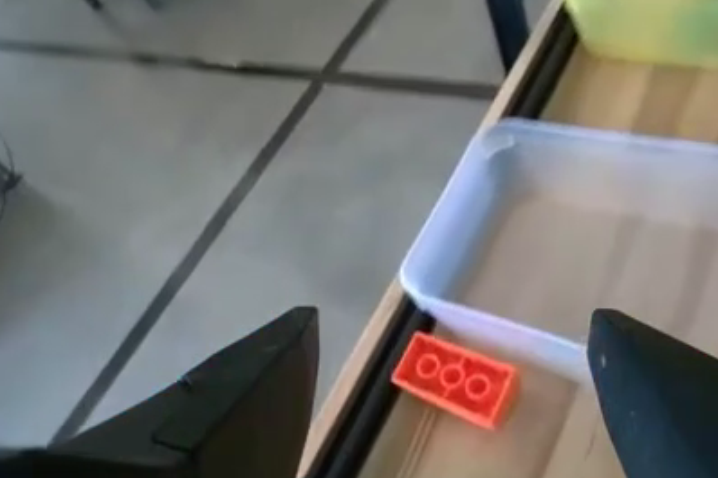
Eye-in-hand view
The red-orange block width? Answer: 1.4 inches
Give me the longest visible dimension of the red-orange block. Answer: 2.6 inches
